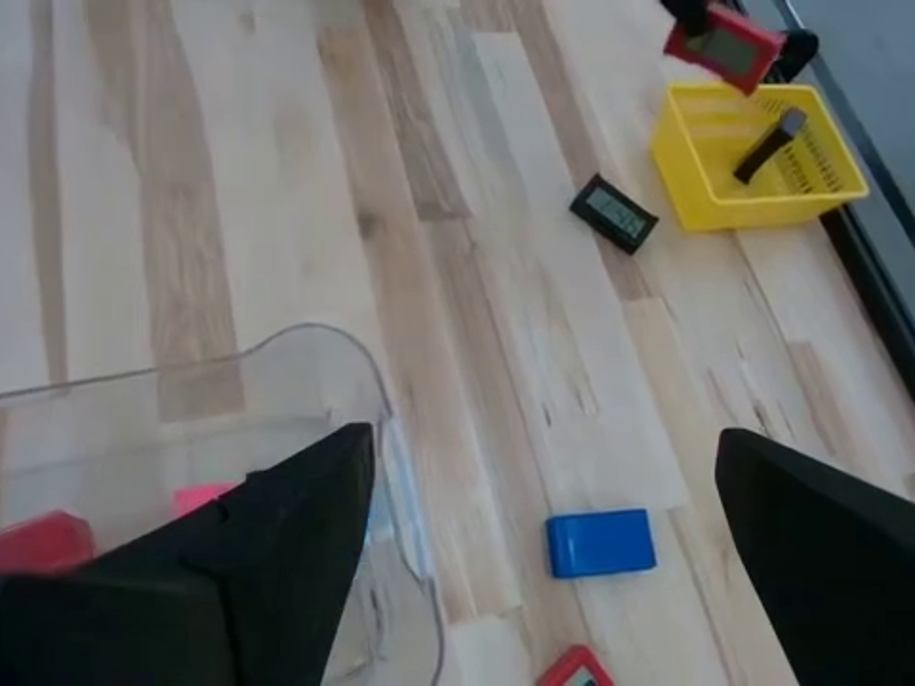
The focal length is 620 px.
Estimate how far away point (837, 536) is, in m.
0.074
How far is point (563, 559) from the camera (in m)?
0.359
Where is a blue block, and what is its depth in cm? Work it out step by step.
Location: (601, 544)
Edge pixels: (550, 548), (650, 537)
Span in the image = √((650 - 550)² + (548 - 537)²) = 101 px
Actual span ≈ 6.3 cm
Depth = focal length × actual span / span in the image = 620 × 6.3 / 101 = 38.7 cm
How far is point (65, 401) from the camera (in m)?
0.339
